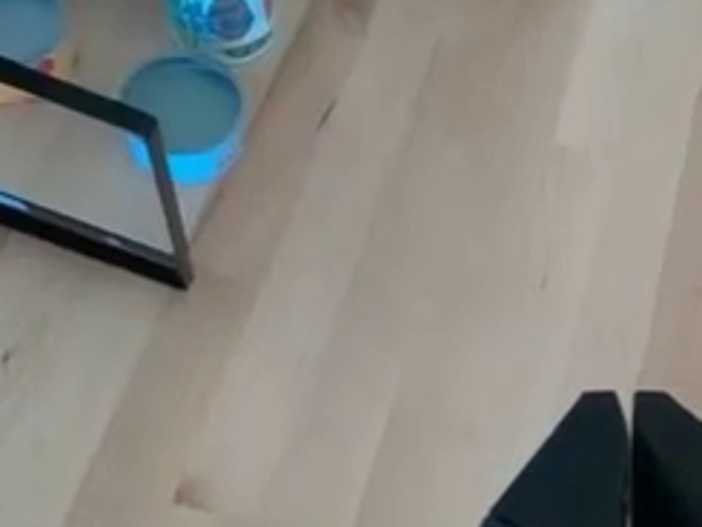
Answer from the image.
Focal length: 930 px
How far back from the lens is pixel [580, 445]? 8.7cm
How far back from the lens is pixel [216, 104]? 52.4cm
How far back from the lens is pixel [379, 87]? 62.4cm
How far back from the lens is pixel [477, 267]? 57.9cm
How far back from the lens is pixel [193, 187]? 53.7cm
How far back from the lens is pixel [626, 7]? 66.8cm
